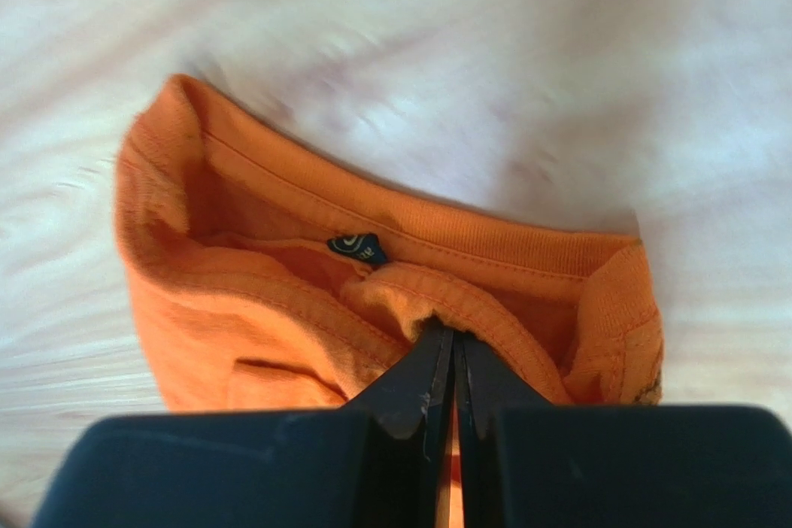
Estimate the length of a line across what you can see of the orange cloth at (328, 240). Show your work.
Actual size ≈ 13.2 cm
Opposite edges: (118, 244), (618, 235)
Size in the image = sqrt((618 - 118)^2 + (244 - 235)^2) = 500 px
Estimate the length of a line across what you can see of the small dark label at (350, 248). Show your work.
Actual size ≈ 1.5 cm
Opposite edges: (330, 248), (381, 248)
Size in the image = 381 - 330 = 51 px
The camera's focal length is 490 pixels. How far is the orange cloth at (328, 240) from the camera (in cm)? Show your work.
Depth = focal length * actual size / size in the image = 490 * 13.2 / 500 = 12.9 cm
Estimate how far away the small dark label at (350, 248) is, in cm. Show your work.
Depth = focal length * actual size / size in the image = 490 * 1.5 / 51 = 14.4 cm
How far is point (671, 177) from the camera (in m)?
0.111
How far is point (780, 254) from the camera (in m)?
0.114
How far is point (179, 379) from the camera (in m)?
0.161
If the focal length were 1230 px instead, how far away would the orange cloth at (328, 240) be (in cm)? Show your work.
Depth = focal length * actual size / size in the image = 1230 * 13.2 / 500 = 32.5 cm
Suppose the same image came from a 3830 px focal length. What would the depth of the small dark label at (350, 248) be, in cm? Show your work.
Depth = focal length * actual size / size in the image = 3830 * 1.5 / 51 = 112.6 cm
